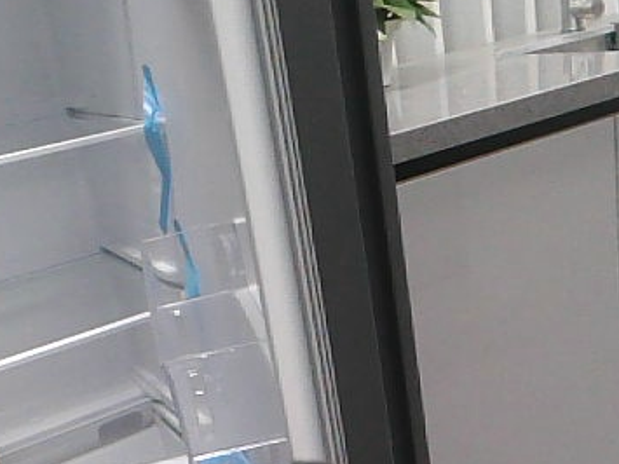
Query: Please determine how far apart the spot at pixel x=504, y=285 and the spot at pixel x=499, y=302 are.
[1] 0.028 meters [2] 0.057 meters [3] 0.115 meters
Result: 1
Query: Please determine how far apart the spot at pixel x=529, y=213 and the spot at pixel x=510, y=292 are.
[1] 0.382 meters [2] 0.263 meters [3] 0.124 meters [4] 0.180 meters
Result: 3
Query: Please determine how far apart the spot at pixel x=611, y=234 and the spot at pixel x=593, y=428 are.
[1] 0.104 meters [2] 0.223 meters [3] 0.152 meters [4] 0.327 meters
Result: 4
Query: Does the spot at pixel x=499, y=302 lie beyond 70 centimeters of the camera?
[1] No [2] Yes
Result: 2
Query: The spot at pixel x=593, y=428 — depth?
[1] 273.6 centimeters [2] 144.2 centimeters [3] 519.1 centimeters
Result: 2
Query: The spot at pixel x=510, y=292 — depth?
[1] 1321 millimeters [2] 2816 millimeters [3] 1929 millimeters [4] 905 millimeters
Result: 1
